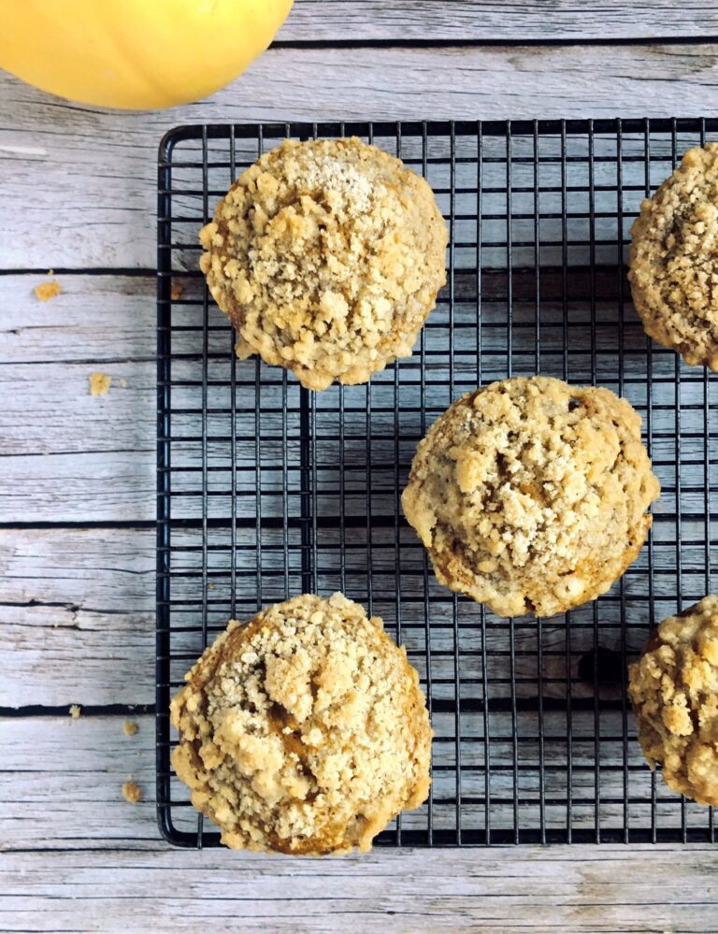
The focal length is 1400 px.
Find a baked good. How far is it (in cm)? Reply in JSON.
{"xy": [304, 730], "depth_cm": 42.7}
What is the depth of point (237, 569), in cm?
50.8
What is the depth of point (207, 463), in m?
0.50
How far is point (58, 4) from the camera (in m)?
0.43
